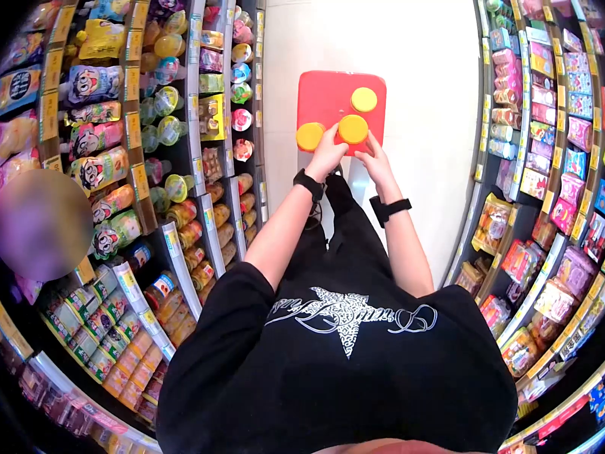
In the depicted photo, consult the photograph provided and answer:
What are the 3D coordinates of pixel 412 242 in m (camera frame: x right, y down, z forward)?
(0.195, 0.027, 0.379)

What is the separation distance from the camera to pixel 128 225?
0.430 meters

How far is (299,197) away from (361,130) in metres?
0.233

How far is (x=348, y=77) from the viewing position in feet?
2.040

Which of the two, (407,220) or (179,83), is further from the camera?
(179,83)

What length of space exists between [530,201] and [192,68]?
150.5cm

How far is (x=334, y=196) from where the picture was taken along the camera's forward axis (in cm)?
117.7

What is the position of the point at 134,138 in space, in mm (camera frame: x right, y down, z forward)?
(-384, -197, 393)

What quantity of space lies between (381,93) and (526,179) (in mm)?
792

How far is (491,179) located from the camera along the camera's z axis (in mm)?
955

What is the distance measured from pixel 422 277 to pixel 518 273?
916 mm

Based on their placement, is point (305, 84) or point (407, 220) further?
point (305, 84)

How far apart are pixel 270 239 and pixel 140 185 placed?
363mm

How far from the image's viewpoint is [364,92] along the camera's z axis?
503 millimetres

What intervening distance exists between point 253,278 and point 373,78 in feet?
2.234

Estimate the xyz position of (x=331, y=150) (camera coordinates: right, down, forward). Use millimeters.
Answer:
(54, -142, 413)

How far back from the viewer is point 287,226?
1.199 feet

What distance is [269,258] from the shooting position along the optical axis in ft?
1.139

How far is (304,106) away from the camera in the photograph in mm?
687

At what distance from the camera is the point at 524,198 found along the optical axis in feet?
2.346
